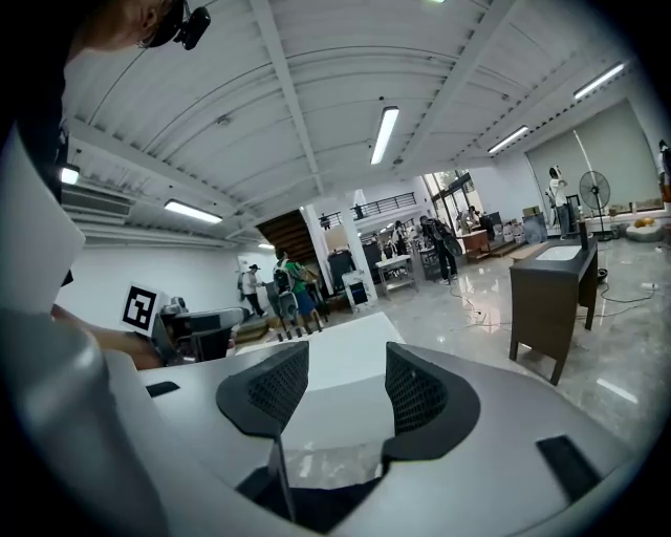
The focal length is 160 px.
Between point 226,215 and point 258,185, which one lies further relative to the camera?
point 226,215

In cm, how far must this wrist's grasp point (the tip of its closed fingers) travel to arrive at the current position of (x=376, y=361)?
80.4

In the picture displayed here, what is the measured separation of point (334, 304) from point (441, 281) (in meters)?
2.477

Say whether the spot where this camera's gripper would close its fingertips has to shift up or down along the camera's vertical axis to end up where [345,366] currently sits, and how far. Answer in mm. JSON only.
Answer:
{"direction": "down", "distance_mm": 495}

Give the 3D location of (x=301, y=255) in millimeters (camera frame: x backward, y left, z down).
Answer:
(-5169, 1464, -424)

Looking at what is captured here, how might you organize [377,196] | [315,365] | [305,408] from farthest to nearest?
[377,196] → [315,365] → [305,408]

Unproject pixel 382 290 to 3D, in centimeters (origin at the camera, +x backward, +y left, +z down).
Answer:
(-387.9, -91.6, 54.6)

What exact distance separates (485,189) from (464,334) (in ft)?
17.029

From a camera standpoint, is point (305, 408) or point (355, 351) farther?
point (355, 351)

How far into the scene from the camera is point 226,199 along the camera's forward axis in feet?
7.614

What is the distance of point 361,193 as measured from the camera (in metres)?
5.890

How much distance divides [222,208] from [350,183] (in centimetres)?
283.0

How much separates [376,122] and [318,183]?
60.87 inches

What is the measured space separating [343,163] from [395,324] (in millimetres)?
3007

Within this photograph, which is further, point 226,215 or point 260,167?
point 226,215

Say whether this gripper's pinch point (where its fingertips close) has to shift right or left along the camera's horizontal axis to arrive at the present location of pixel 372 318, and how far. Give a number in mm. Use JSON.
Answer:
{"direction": "right", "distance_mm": 243}

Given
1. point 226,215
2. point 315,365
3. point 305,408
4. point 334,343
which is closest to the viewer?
point 305,408

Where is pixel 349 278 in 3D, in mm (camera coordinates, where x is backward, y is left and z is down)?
(-3134, -86, 206)

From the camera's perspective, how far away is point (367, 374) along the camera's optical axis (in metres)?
0.673

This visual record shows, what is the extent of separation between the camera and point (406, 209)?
5.717m

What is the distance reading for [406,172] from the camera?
3474 millimetres

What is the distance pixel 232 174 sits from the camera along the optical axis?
192.9cm

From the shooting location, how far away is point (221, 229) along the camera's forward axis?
3.400 metres

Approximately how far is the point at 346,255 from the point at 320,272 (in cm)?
90.2

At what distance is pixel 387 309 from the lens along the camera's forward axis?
280.4 cm

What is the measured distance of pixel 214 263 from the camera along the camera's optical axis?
3476 millimetres

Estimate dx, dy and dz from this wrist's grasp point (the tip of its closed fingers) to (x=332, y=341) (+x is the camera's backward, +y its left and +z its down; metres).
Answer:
(-1.029, 0.088, 0.501)
